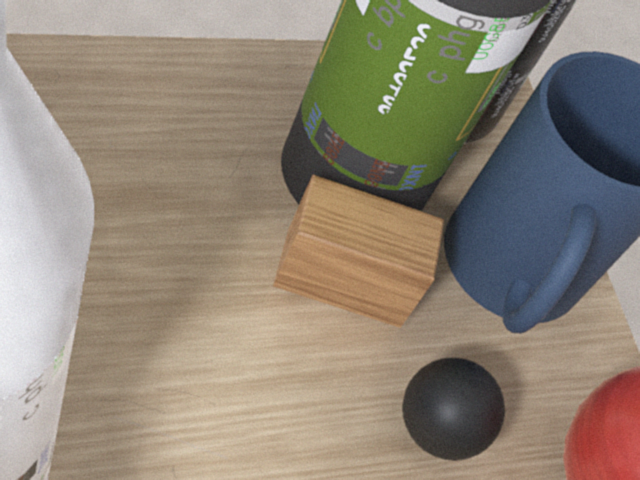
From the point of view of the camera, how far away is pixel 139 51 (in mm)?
538

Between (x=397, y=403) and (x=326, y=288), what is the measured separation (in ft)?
0.19

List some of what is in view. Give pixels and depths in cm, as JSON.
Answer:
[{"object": "block", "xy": [359, 252], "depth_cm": 45.1}]

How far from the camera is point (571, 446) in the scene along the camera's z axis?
0.44 metres

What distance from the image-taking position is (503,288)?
0.49m

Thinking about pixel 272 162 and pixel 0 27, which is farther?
pixel 272 162

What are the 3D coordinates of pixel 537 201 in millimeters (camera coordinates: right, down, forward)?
(91, -16, 449)

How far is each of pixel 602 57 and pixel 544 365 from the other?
143 mm

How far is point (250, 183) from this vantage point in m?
0.51

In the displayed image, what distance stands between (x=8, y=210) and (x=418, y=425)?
0.25 m

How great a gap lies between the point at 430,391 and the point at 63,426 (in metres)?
0.15

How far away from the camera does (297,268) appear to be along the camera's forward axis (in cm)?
46.8

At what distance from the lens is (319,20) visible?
1582mm

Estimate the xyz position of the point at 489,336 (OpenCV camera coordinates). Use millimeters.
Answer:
(79, 45, 502)

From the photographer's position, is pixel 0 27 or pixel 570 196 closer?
pixel 0 27

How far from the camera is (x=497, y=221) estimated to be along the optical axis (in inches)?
18.67

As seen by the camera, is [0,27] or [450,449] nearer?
[0,27]

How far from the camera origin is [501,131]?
576 millimetres
